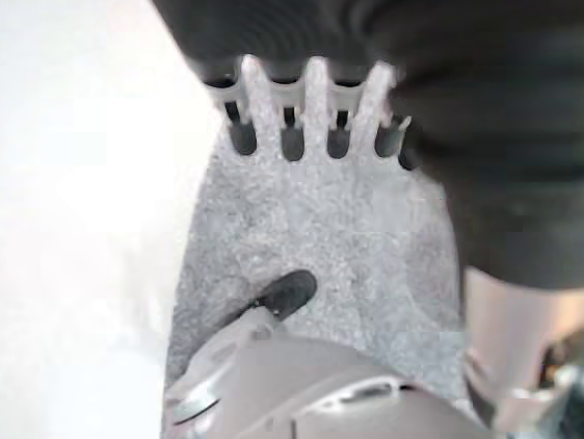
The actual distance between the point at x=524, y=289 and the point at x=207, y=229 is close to 648 millimetres.
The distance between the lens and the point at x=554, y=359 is 81 millimetres.
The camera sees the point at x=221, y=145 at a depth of 663 millimetres.
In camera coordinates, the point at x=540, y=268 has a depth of 61 millimetres.
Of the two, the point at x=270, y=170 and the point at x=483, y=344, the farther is the point at x=270, y=170.
